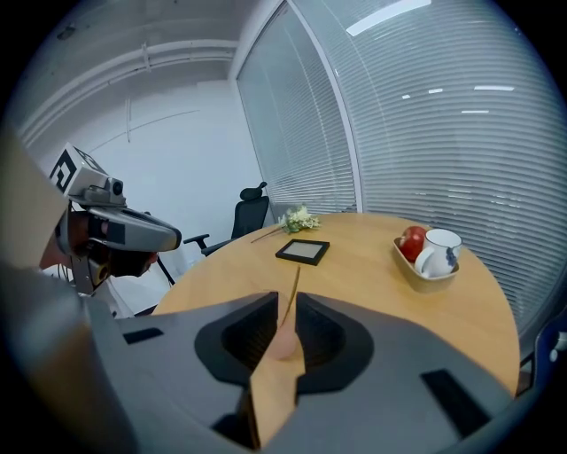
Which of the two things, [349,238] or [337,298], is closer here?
[337,298]

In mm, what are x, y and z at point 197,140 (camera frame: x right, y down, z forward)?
(-966, -944, 1154)

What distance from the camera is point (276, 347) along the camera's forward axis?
17.1cm

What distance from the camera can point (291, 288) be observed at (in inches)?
11.68

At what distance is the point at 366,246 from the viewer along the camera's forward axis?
37.0 cm

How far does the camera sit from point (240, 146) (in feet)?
4.360

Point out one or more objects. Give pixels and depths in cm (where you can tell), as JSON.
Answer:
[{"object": "cup", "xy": [283, 341], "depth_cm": 17.8}, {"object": "spoon handle", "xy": [294, 289]}]

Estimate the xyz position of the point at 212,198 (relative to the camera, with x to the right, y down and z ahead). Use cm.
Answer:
(-80.8, -31.6, 134.9)

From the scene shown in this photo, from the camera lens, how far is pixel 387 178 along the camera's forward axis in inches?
19.23

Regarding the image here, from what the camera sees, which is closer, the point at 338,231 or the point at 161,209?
the point at 338,231

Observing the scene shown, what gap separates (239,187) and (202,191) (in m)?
0.414

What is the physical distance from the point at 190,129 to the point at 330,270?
5.998ft

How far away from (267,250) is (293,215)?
0.218 metres

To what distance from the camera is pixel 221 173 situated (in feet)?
4.364

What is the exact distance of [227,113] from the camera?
1193 mm

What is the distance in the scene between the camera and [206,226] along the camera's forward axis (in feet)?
4.548

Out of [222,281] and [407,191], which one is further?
[407,191]

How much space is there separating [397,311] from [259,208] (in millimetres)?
1082
